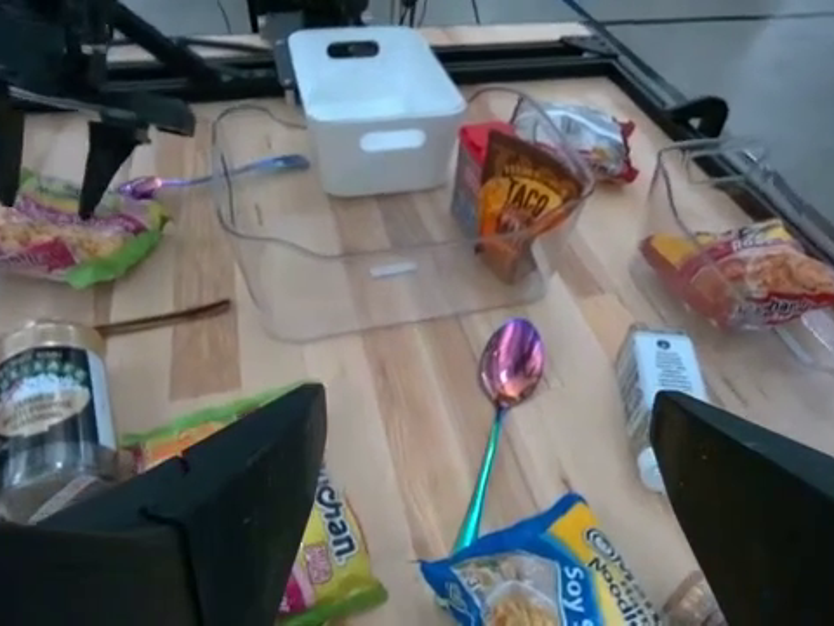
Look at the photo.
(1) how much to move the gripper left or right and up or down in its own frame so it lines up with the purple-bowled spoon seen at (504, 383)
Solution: Right 0.032 meters, down 0.121 meters.
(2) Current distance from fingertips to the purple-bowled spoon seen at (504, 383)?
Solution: 0.276 meters.
